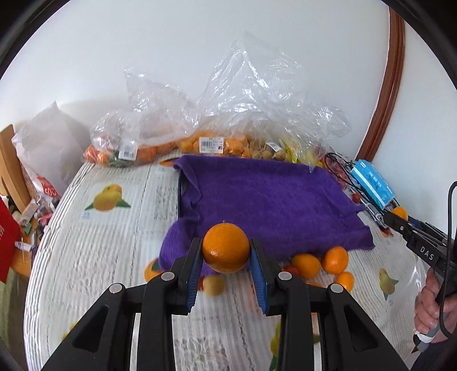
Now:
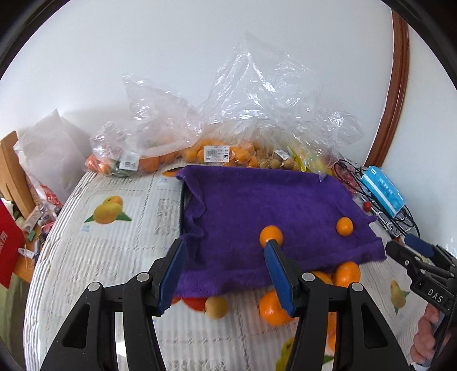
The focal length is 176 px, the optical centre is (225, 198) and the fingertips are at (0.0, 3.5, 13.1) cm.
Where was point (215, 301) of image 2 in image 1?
[211, 280]
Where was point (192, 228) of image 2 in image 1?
[189, 213]
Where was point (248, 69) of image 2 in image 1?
[244, 66]
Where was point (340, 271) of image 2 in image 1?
[330, 254]
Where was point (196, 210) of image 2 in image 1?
[193, 196]
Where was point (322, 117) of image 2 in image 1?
[312, 111]
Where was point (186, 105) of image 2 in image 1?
[184, 98]
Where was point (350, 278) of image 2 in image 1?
[338, 262]
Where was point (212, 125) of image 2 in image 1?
[208, 117]
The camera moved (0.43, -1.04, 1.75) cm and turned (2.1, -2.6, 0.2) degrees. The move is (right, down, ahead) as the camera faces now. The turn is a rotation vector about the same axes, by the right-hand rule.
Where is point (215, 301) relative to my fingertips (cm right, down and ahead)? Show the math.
Match in image 1: (211, 280)
Lens distortion: too large to triangulate
Depth ~ 15.6 cm
Right of the camera ~ -1.1 cm
Down from the camera ~ 10.5 cm
From the fingertips = (right, down, depth) - fingertips = (-1.1, 10.5, 15.6) - (0.0, 3.5, 13.1) = (-1.1, 7.0, 2.5) cm
Between the fingers? no
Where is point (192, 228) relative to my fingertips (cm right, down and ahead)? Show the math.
Match in image 1: (189, 213)
Lens distortion: small
Without the rotation = (189, 213) rotated by (-2.1, 2.6, -0.2) degrees = (197, 219)
Disparity in y = 219 - 228 = -9 px, too small to triangulate
Depth ~ 22.1 cm
Right of the camera = (x - centre x) * depth / focal length = (192 - 225) * 22.1 / 176 = -4.1 cm
Down from the camera = (y - centre y) * depth / focal length = (228 - 198) * 22.1 / 176 = 3.8 cm
From the fingertips = (right, down, depth) - fingertips = (-4.1, 3.8, 22.1) - (0.0, 3.5, 13.1) = (-4.1, 0.3, 9.0) cm
Between the fingers? no
